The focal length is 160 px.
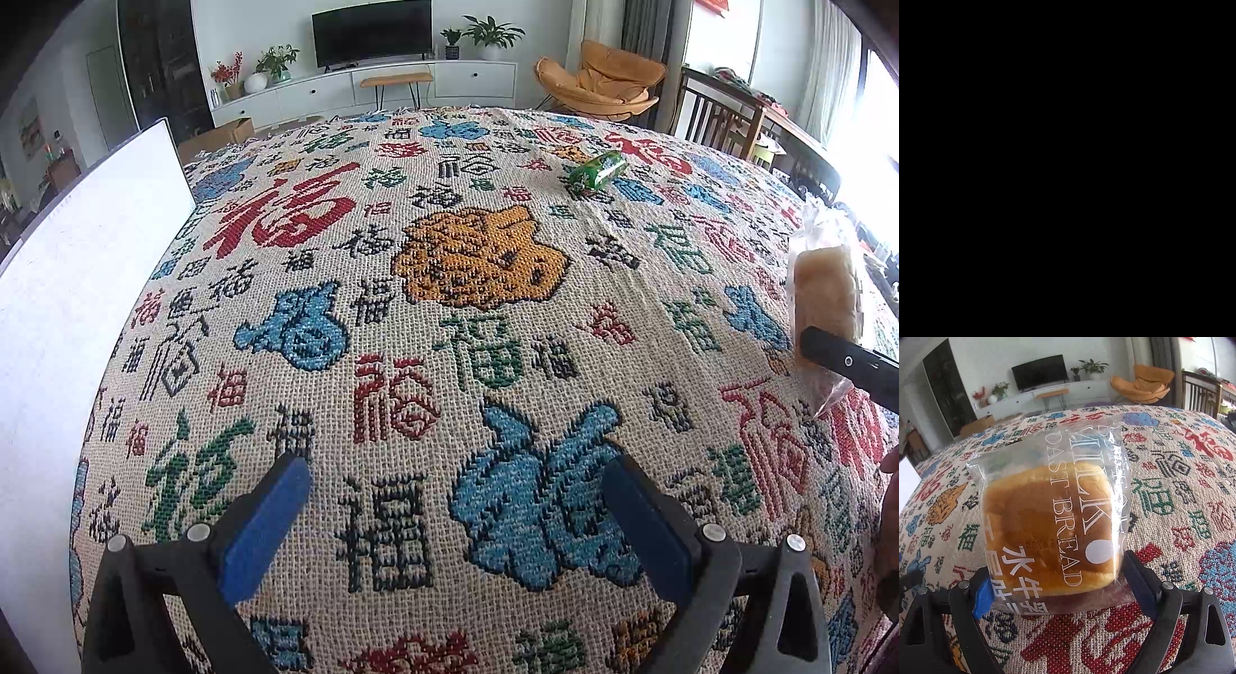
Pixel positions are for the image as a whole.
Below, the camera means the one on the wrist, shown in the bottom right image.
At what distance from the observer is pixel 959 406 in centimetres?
214.2

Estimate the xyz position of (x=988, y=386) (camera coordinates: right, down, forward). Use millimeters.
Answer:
(-1411, -2189, 2036)

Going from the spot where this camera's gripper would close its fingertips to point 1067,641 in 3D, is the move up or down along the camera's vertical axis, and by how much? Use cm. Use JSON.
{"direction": "down", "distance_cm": 5.6}

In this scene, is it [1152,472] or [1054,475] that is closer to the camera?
[1054,475]

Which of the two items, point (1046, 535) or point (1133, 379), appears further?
point (1133, 379)

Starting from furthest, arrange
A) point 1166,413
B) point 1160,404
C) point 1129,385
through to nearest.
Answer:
point 1160,404 → point 1129,385 → point 1166,413

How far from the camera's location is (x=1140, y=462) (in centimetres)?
19.5

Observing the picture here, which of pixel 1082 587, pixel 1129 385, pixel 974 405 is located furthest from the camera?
pixel 974 405

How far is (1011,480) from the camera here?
85mm

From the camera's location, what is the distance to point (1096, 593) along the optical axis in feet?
0.28

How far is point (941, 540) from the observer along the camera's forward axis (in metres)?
0.17

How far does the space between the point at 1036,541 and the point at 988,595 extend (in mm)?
43

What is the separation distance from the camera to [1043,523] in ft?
0.27

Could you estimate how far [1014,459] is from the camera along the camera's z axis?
9.1 cm

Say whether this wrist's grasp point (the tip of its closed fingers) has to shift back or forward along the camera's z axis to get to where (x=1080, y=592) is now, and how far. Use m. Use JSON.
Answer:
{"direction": "back", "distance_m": 0.047}

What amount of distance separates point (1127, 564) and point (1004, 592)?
0.08 meters

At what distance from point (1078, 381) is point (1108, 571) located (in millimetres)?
2875

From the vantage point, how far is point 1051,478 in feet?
0.28

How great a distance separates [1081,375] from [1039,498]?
2.86 m

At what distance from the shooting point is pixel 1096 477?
0.08 m

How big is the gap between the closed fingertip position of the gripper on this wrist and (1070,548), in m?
0.05

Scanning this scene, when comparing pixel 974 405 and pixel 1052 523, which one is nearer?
pixel 1052 523

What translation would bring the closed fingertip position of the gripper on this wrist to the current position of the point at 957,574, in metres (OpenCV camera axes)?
(-0.113, 0.033, 0.001)

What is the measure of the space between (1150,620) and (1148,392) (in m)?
1.82

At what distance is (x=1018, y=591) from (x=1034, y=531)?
0.04 m

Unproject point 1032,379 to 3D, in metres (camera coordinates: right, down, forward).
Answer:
(-0.573, -2.138, 2.049)

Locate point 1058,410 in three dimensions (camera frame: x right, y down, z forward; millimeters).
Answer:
(-128, -1454, 2152)
